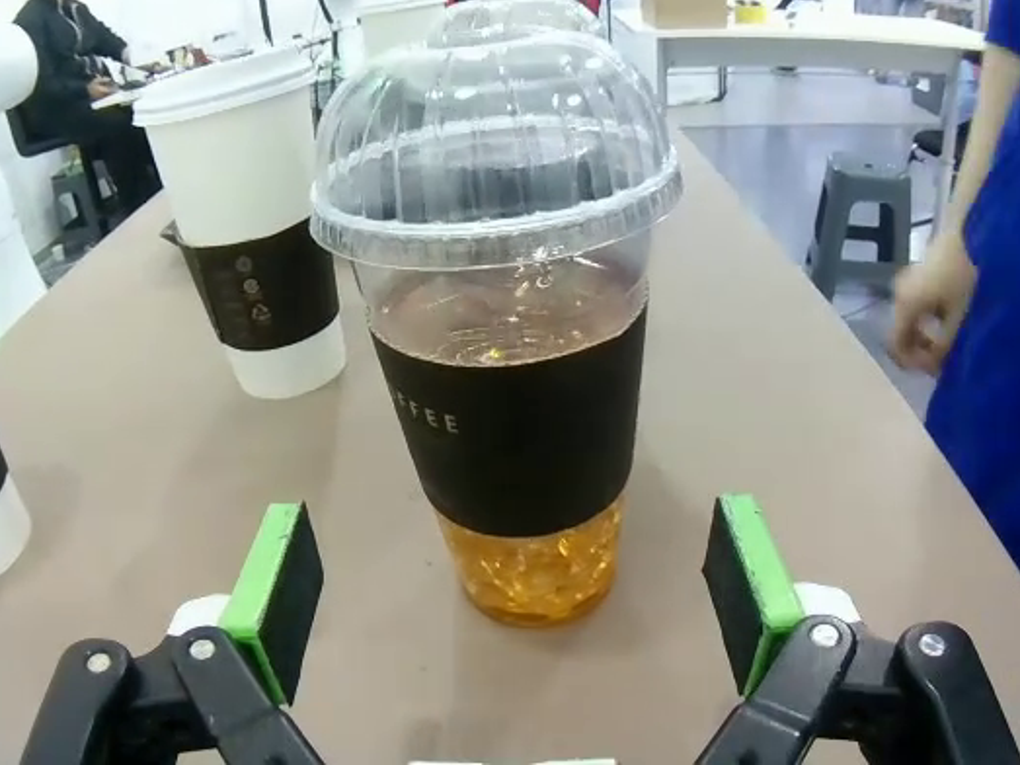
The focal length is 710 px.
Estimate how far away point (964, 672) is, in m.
0.075
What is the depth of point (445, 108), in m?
0.144
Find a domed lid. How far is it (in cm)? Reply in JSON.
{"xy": [517, 149], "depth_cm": 14.2}
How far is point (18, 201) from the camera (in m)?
2.809
